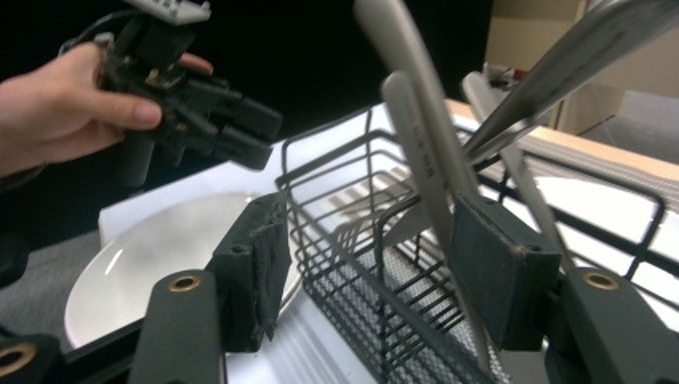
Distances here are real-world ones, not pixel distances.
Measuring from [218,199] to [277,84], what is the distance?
773mm

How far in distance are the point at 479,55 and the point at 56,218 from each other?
1.74 meters

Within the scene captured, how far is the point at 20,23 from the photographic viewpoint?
81.6 centimetres

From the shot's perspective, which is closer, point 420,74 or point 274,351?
point 420,74

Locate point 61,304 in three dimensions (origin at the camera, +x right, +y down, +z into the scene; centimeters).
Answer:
(-91.8, 37.2, 114.1)

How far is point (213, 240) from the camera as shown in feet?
1.13

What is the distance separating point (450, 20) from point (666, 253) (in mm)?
1269

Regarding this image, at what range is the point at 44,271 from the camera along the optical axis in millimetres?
1282

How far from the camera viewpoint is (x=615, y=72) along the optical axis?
1408 millimetres

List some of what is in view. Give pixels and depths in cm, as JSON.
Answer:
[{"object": "utensil handle", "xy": [425, 151], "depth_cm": 12.5}]

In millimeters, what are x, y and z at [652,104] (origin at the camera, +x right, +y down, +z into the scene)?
(1775, -497, 1958)

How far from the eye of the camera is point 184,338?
53 mm

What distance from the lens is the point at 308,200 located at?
15.44 inches

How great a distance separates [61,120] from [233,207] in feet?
0.55

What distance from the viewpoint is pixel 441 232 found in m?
0.12

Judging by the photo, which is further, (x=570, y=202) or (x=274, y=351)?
(x=570, y=202)

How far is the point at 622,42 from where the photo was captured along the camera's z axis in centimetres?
8.9

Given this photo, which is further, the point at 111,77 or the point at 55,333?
the point at 55,333
